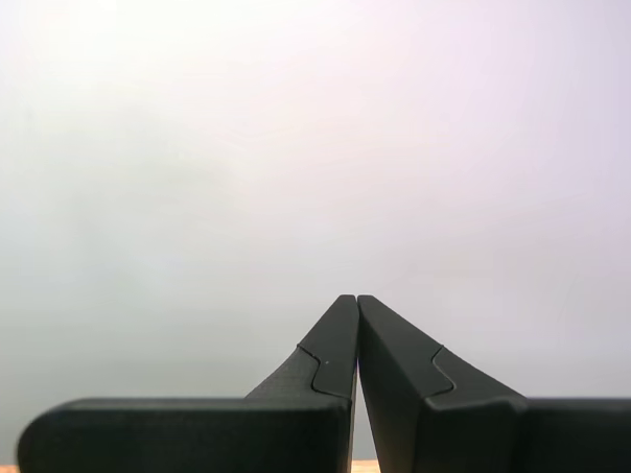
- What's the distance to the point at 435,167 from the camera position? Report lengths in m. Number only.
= 0.842
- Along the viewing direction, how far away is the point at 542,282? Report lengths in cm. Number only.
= 91.3
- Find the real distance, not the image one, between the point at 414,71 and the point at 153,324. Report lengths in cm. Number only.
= 79.3
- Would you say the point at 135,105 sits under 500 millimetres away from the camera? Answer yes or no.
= no
